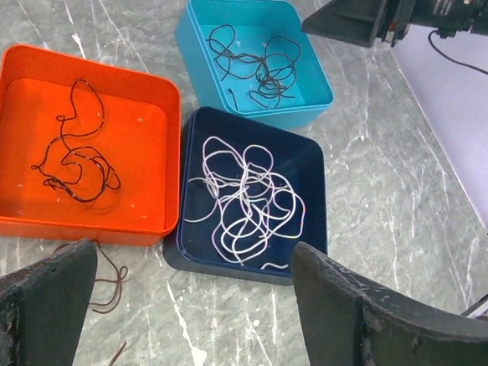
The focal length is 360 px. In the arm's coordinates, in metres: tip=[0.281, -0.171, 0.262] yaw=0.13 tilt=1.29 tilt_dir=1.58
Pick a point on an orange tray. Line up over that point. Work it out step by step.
Orange tray: at (24, 209)
Where the gripper would land: (103, 304)
Error right in the picture ≈ -0.088 m
Error up in the picture ≈ 0.087 m
Picture right, in the arm's axes = (cos(yaw), sin(yaw)) = (cos(0.13), sin(0.13)) = (0.992, 0.130)
Picture up, in the arm's axes = (-sin(yaw), cos(yaw)) = (-0.130, 0.992)
Move = error right · picture right + error up · picture up = -0.088 · (0.992, 0.130) + 0.087 · (-0.130, 0.992) = (-0.099, 0.075) m
Goal = tip + move = (0.281, -0.171) + (-0.099, 0.075) = (0.182, -0.096) m
Length of the move = √((-0.099)² + 0.075²) = 0.124 m
Lined up before moving (within 0.02 m)? 0.124 ≥ 0.02, so no
